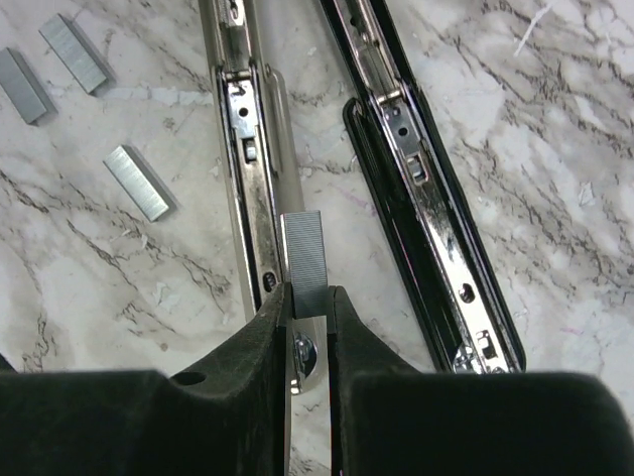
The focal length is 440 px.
Q1. Can you tell how far the point at (x=624, y=54) is from the camera? [centimetres]
A1. 19 cm

Q2. is the camera less than 10 cm away from the point at (x=583, y=244)
Yes or no?
A2. No

Q3. Depth of the point at (x=206, y=153) from the viewer? [centimetres]
A3. 21 cm

